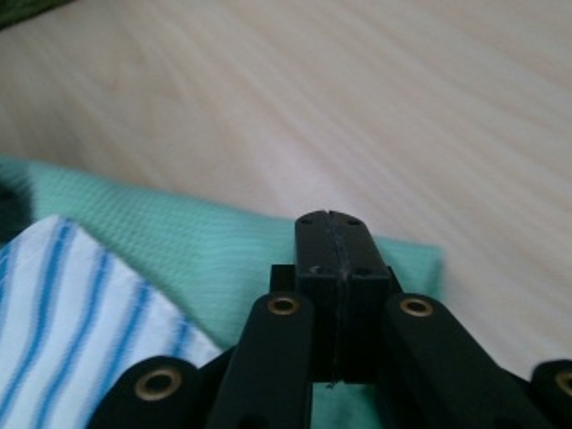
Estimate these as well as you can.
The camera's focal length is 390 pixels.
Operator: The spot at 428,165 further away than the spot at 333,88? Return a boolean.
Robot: False
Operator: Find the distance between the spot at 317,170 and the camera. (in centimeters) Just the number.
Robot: 16.3
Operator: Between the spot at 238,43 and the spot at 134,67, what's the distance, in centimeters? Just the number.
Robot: 5.6
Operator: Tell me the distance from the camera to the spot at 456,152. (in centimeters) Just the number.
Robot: 16.5
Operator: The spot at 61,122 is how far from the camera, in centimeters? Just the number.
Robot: 18.7
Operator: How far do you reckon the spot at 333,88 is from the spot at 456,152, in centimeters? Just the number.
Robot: 6.5
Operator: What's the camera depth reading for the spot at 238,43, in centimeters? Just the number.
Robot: 20.8
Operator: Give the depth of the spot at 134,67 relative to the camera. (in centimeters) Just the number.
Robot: 20.4
